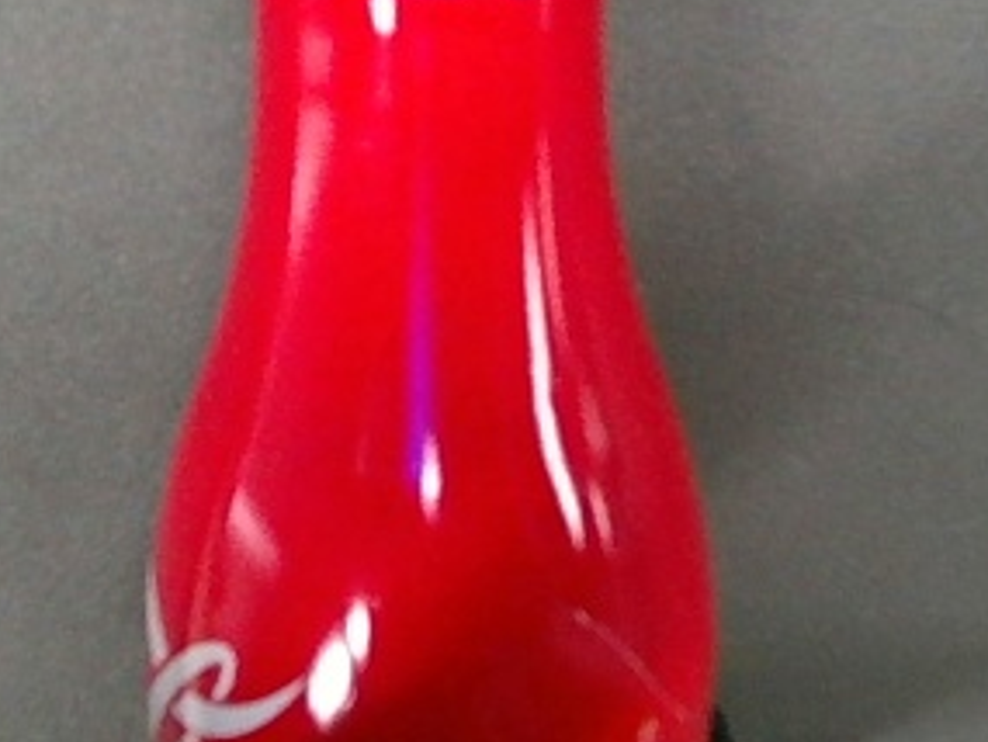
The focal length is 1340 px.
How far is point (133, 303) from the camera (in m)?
0.138
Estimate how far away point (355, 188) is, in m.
0.102
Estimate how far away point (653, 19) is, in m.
0.133
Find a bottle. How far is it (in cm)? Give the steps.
Location: (435, 605)
Edge pixels: (195, 400), (667, 400)
Size in the image = 667 - 195 = 472 px
True size ≈ 3.9 cm
Depth = focal length * true size / size in the image = 1340 * 3.9 / 472 = 11.1 cm
